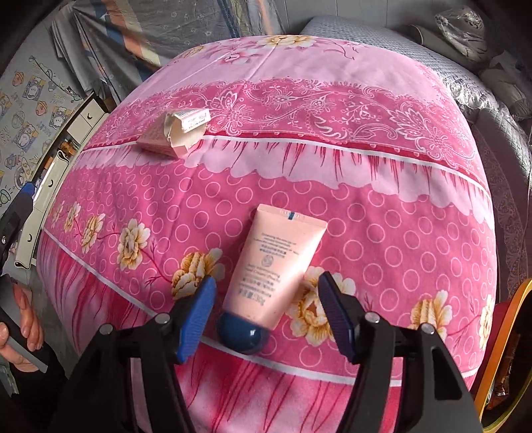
pixel of the pink cream tube:
<276, 266>
pink floral bedcover (x, y):
<382, 207>
dark blue cap pixel:
<242, 333>
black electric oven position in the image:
not in the image
